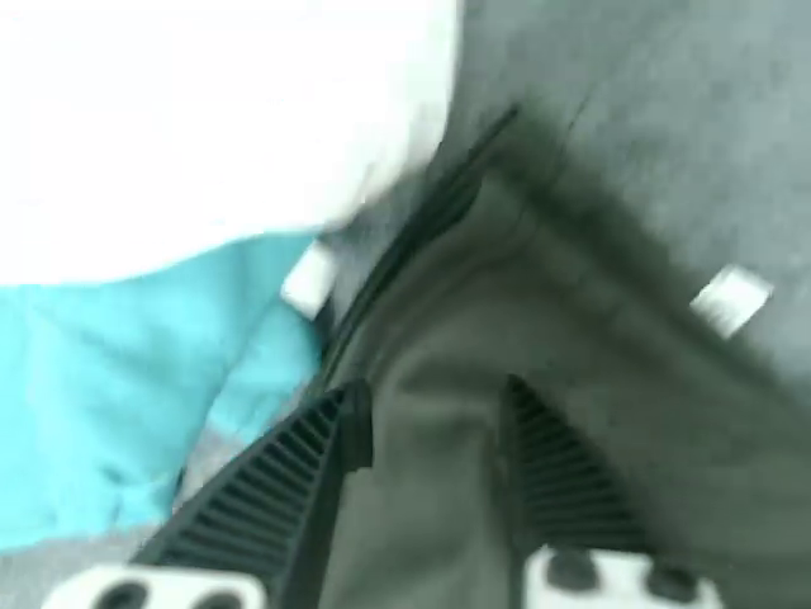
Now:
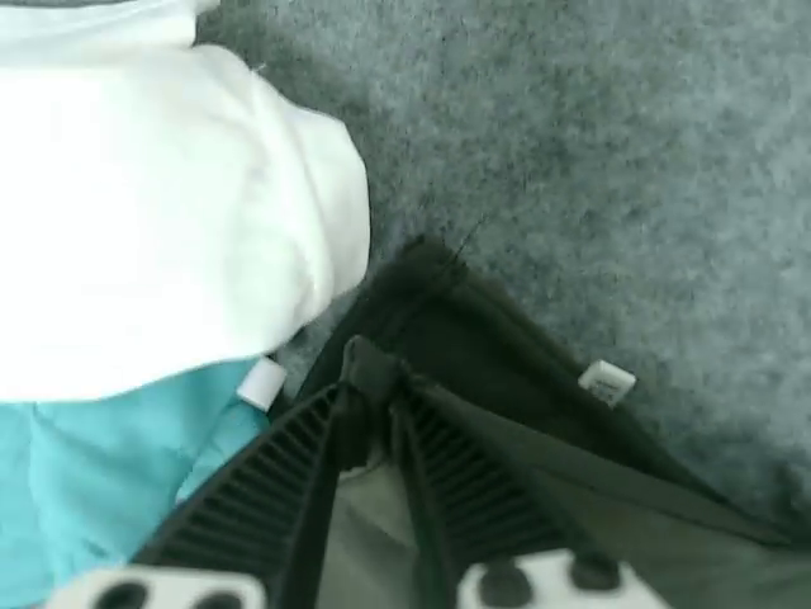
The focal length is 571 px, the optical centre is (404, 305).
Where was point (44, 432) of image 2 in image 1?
[45, 326]
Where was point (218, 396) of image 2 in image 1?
[259, 286]
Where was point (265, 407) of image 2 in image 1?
[310, 316]
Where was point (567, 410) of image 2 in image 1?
[678, 323]
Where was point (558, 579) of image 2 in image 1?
on the gripper
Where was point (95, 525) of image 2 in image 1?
[111, 444]
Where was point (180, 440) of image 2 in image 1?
[215, 342]
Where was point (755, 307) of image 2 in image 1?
out of view
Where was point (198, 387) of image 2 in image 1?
[236, 276]
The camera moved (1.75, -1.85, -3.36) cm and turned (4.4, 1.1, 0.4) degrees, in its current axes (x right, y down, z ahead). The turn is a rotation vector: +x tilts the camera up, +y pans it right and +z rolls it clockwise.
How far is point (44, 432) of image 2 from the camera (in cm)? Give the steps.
In image 1: (45, 326)
Lens distortion: small
Corrected for the turn = (45, 326) rotated by (-4.4, -1.1, -0.4) degrees = (28, 373)
Parallax in y = 373 − 432 = -59 px
Pixels from centre = 373 − 305 = 68 px
Depth = (focal length × move down − pixels from centre × move ahead) / parallax = (571 × (-1.85) − 68 × (-3.36)) / (-59) = (-1056.35 − (-228.48)) / (-59) = -827.87 / (-59) = 14.0 cm
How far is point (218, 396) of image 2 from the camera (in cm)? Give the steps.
In image 1: (259, 286)
Lens distortion: small
Corrected for the turn = (259, 286) rotated by (-4.4, -1.1, -0.4) degrees = (247, 331)
Parallax in y = 331 − 396 = -65 px
Pixels from centre = 331 − 305 = 26 px
Depth = (focal length × move down − pixels from centre × move ahead) / parallax = (571 × (-1.85) − 26 × (-3.36)) / (-65) = (-1056.35 − (-87.36)) / (-65) = -968.99 / (-65) = 14.9 cm
